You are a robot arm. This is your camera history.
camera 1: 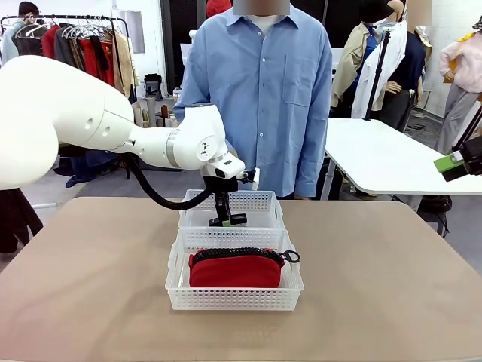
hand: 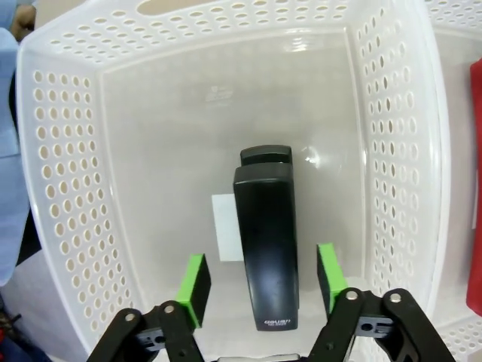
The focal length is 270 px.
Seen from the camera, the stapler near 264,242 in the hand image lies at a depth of 13 centimetres.
